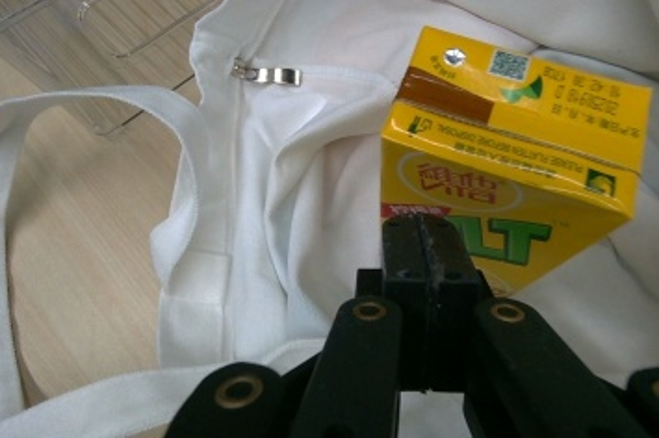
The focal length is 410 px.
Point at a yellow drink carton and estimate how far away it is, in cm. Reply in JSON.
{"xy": [520, 169], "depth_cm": 9.9}
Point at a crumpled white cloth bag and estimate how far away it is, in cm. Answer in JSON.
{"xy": [288, 206], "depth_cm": 17.9}
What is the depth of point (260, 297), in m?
0.166
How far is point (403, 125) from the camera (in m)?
0.105
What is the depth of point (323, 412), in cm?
4.9
